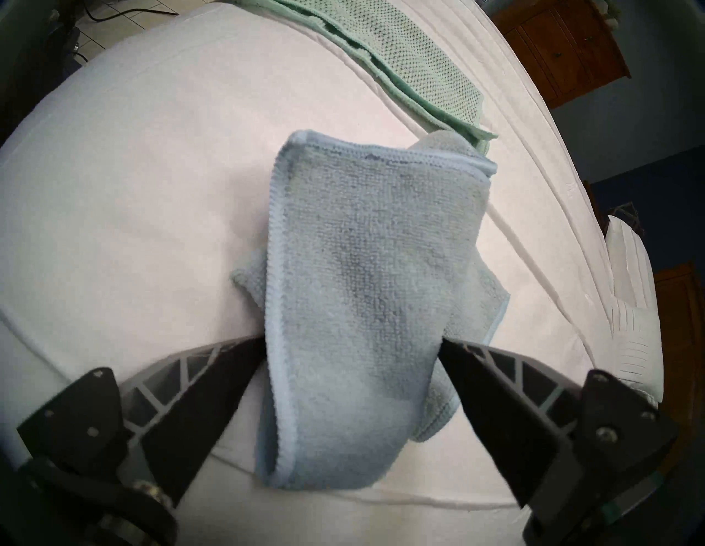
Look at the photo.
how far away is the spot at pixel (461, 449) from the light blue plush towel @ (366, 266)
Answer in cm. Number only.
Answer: 12.6
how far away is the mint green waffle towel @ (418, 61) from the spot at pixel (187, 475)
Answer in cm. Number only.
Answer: 29.6
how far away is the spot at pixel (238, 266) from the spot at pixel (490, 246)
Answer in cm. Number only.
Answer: 18.8
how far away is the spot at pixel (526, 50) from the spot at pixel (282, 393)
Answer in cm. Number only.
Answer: 193.1
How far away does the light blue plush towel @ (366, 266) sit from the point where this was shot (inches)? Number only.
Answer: 3.5
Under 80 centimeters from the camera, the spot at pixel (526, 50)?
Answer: No.
